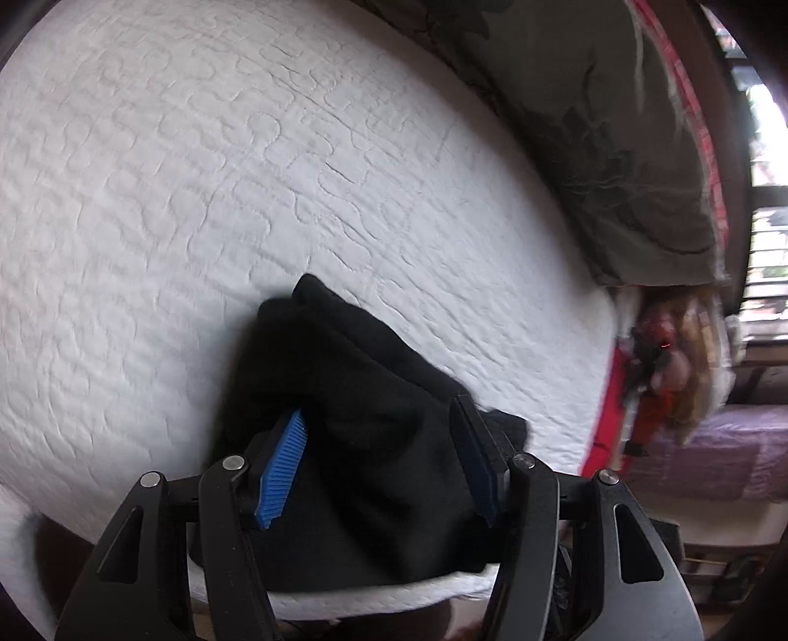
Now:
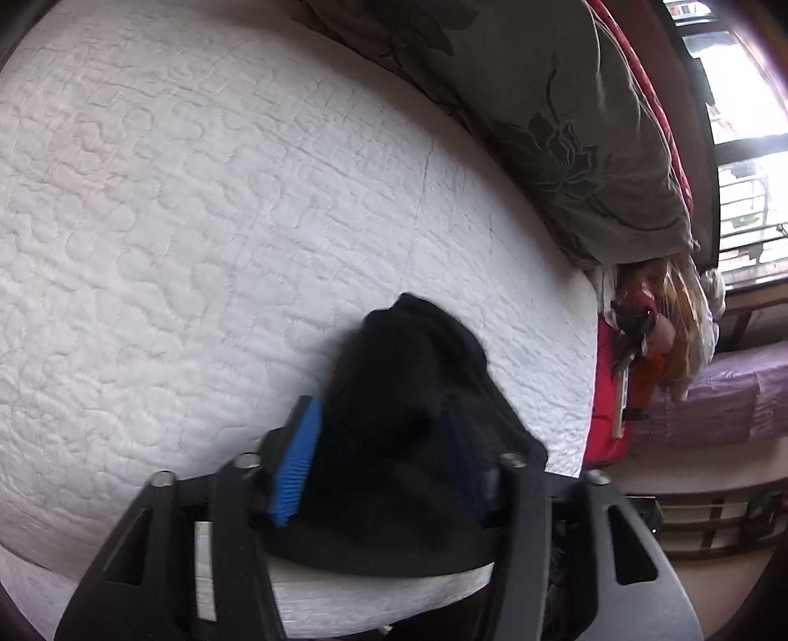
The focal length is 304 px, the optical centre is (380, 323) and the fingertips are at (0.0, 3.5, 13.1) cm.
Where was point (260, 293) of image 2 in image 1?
[233, 225]
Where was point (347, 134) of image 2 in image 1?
[363, 93]
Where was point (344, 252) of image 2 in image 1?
[333, 199]
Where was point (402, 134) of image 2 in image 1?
[423, 103]
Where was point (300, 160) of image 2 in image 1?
[306, 108]
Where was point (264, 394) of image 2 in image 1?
[214, 326]
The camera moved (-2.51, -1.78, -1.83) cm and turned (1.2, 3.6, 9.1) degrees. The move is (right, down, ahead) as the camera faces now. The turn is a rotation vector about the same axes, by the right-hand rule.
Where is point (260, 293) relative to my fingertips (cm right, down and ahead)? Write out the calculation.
Match in image 1: (233, 225)
Lens distortion: too large to triangulate
Depth by eye ≈ 14.4 cm
Right of the camera ≈ -6.1 cm
Down from the camera ≈ -1.5 cm
Offset = (right, down, depth) - fingertips = (-6.1, -1.5, 14.4) - (0.0, 3.5, 13.1) = (-6.1, -5.0, 1.3) cm
Would closing now pinch that exact spot? no
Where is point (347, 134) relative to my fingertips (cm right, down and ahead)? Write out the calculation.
Match in image 1: (363, 93)
Lens distortion: too large to triangulate
Depth by eye ≈ 19.1 cm
Right of the camera ≈ -2.4 cm
Down from the camera ≈ -13.8 cm
Offset = (right, down, depth) - fingertips = (-2.4, -13.8, 19.1) - (0.0, 3.5, 13.1) = (-2.4, -17.3, 6.0) cm
Would closing now pinch that exact spot? no
